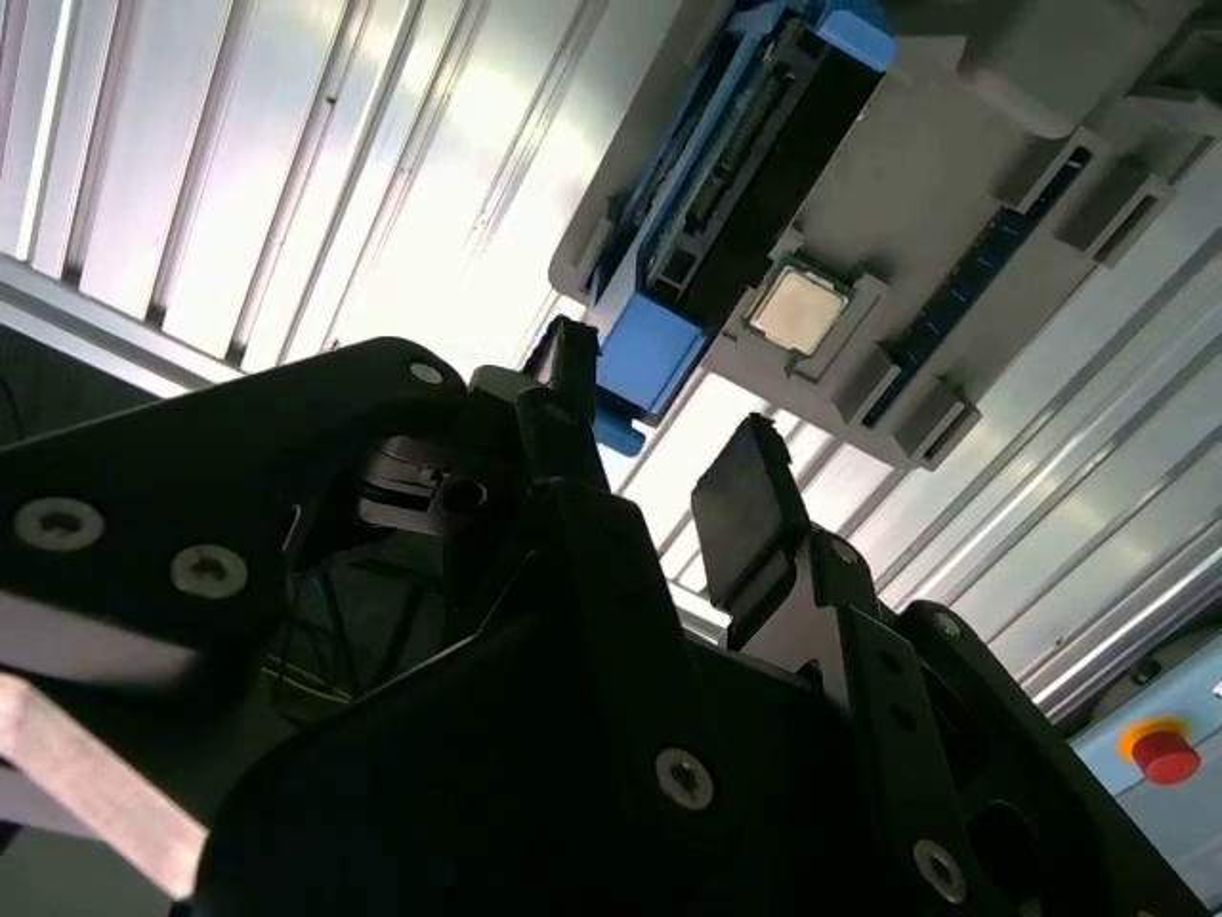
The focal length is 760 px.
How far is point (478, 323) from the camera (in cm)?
35.9
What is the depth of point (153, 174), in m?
0.330
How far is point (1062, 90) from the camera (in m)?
0.171
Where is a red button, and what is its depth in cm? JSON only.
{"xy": [1165, 755], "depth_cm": 40.3}
